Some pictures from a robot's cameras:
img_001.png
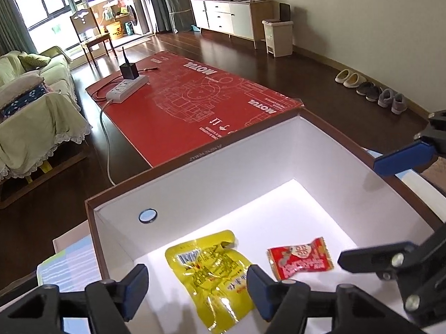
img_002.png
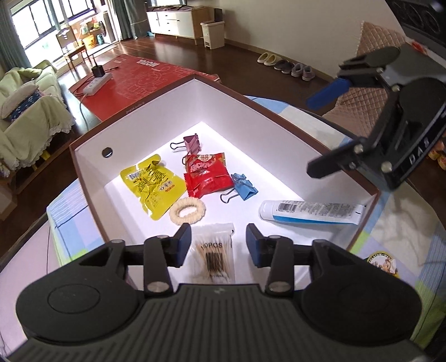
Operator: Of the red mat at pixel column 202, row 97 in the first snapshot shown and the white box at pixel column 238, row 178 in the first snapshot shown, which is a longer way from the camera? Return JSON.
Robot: {"estimate": "red mat"}
